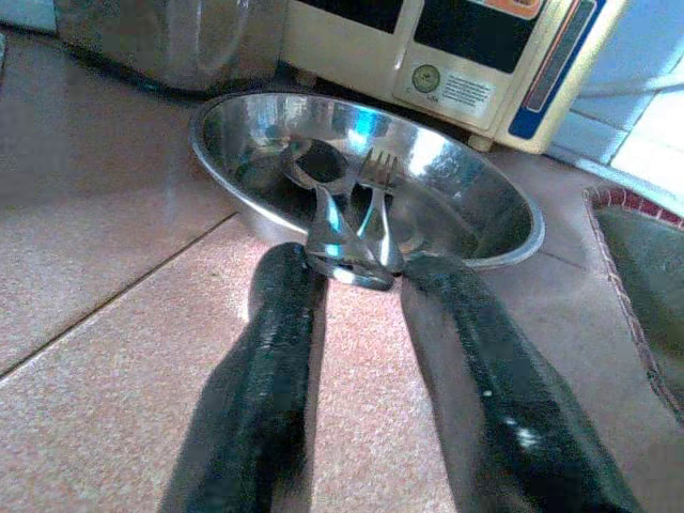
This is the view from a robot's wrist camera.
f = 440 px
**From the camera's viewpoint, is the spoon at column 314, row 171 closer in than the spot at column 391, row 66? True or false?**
True

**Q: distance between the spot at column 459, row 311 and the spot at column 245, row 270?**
Approximately 10.6 cm

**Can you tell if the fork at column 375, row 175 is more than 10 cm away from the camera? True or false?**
True

